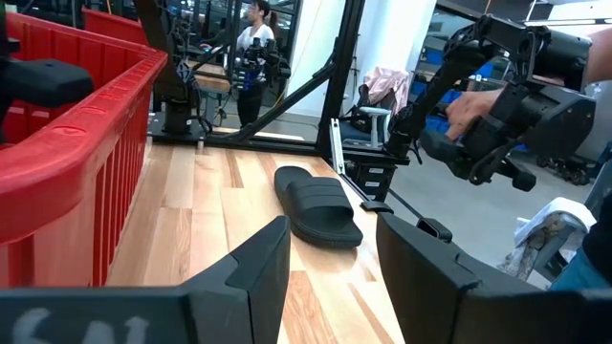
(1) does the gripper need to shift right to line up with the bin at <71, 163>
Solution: no
